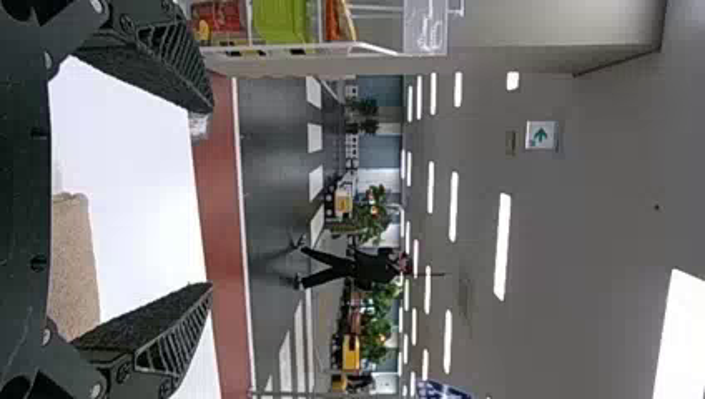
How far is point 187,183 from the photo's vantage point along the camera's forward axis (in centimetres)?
57.9

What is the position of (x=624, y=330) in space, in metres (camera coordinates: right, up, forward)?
(1.729, -0.841, 2.267)

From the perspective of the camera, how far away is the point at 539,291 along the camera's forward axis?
11.187 ft

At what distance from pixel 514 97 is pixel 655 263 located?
248.7cm

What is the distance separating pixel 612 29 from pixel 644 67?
346 mm

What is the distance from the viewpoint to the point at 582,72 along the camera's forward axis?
2.655m

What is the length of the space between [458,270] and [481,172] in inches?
80.71

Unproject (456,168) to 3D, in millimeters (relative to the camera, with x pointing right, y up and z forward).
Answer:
(1906, 538, 6621)

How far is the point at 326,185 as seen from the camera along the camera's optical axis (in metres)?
9.614

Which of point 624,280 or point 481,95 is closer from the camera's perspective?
point 624,280

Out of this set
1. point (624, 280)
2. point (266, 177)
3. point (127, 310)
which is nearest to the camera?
point (127, 310)

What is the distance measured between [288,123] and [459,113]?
305.6 cm

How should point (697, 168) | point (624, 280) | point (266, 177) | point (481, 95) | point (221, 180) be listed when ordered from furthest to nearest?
point (481, 95)
point (266, 177)
point (221, 180)
point (624, 280)
point (697, 168)

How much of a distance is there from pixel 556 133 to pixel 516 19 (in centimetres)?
137.8

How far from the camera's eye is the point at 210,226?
2.709m

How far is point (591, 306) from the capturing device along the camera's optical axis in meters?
2.615

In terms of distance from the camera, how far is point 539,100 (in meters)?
3.410

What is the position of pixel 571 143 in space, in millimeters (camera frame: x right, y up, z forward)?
(1756, 436, 2875)

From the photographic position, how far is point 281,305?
4807 mm

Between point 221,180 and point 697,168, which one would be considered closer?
point 697,168

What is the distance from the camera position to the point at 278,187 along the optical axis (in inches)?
184.79

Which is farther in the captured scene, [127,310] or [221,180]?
[221,180]

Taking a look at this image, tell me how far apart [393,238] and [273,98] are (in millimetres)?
6718
